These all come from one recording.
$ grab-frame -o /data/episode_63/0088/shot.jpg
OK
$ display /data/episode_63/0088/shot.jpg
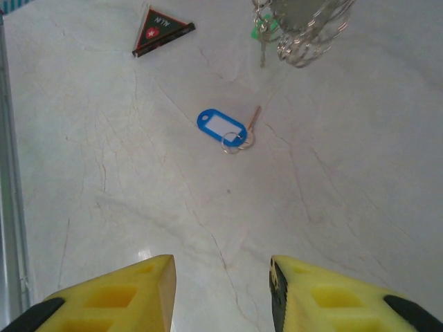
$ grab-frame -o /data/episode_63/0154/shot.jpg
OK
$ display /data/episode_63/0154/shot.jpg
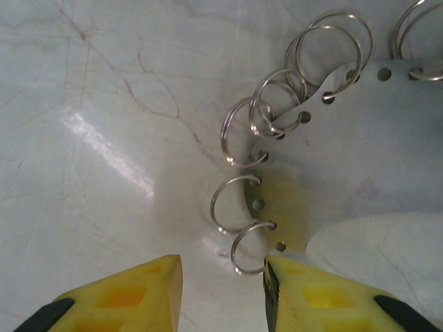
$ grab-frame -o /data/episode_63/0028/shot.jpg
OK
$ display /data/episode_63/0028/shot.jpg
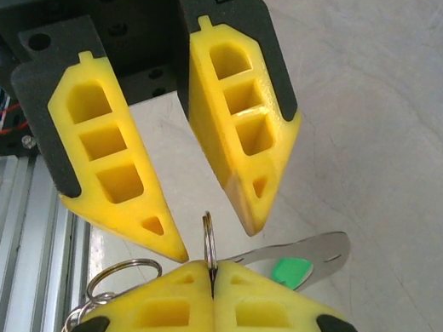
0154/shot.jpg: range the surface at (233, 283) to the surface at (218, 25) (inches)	4
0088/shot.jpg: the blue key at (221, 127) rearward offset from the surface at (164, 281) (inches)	6
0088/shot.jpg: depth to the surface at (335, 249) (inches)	7
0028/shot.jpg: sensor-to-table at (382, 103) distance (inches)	15
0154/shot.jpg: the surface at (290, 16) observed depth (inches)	3
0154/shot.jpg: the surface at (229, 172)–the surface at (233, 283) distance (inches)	2
